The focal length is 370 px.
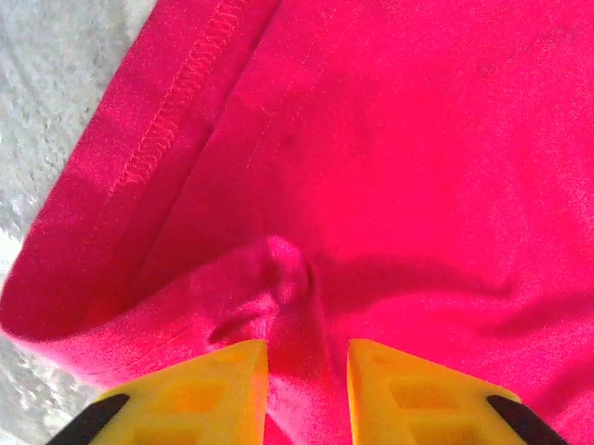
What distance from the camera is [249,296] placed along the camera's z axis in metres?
0.13

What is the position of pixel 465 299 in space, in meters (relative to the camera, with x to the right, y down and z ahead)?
(0.077, 0.036, 0.170)

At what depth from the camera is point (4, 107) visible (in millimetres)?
94

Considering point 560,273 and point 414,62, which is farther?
point 560,273

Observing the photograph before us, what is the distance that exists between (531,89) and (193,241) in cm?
14.4

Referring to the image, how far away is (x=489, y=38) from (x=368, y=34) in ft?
0.16

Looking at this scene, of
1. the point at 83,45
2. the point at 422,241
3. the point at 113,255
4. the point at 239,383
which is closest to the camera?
the point at 239,383

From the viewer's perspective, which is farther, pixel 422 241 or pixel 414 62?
pixel 422 241

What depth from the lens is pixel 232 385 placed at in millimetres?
67

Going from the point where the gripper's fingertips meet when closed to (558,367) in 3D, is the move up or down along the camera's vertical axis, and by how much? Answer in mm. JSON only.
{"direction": "down", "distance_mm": 48}

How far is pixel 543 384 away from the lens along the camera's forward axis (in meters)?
0.21

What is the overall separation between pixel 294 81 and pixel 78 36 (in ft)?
0.20

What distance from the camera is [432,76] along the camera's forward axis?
0.429ft

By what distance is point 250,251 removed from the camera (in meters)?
0.13

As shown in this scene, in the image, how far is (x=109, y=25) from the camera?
0.10 metres

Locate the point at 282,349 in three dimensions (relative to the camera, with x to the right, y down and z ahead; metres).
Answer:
(-0.007, 0.047, 0.134)

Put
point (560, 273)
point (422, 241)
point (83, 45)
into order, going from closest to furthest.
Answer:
point (83, 45) < point (422, 241) < point (560, 273)

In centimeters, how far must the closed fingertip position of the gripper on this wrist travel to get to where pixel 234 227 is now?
5.2

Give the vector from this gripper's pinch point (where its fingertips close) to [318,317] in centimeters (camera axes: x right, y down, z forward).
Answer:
(0.5, 0.2, 4.9)

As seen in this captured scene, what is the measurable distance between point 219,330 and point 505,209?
13.4 centimetres

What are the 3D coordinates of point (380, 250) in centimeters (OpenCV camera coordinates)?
(3.2, 1.1, 14.9)

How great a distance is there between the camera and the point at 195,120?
10.9 centimetres

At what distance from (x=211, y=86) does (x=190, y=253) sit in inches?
2.12

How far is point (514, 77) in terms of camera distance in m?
0.14

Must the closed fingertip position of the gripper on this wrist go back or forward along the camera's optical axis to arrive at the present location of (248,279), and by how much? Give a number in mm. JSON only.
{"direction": "forward", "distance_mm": 38}

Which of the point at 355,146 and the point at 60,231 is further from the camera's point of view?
the point at 355,146

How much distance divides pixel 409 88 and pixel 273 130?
0.172ft
